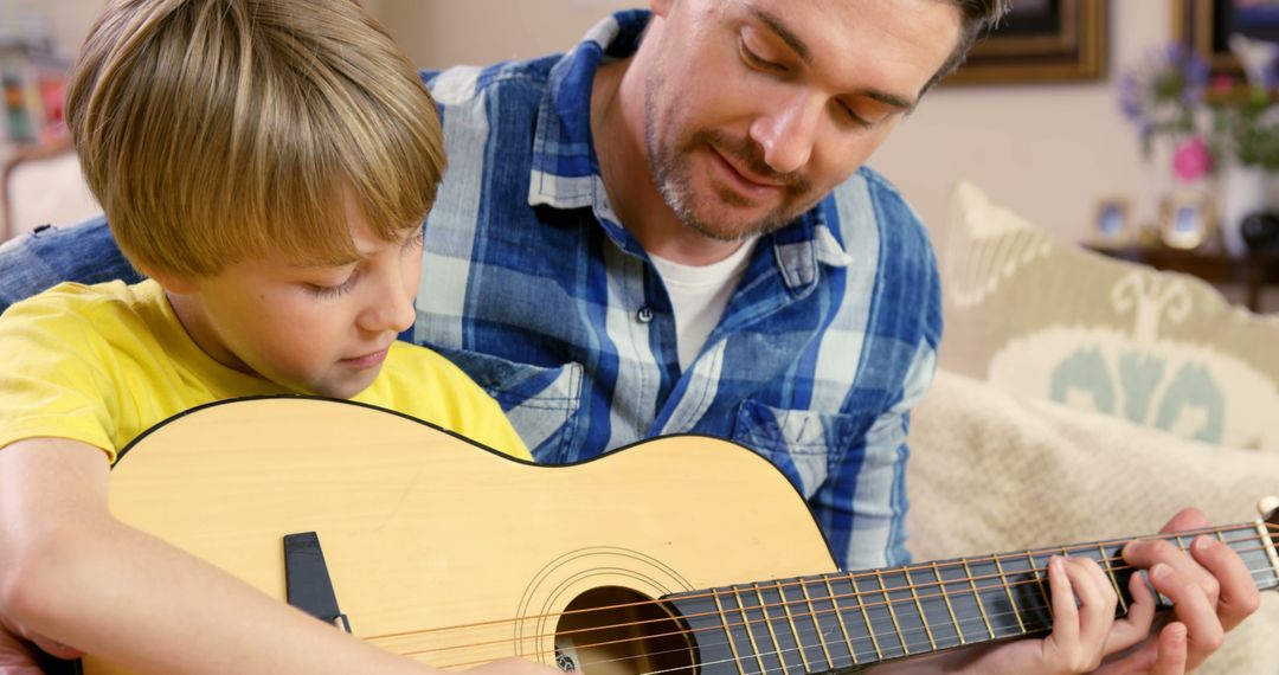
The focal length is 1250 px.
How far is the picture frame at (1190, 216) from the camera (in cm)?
298.0
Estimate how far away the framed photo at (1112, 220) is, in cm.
318.6
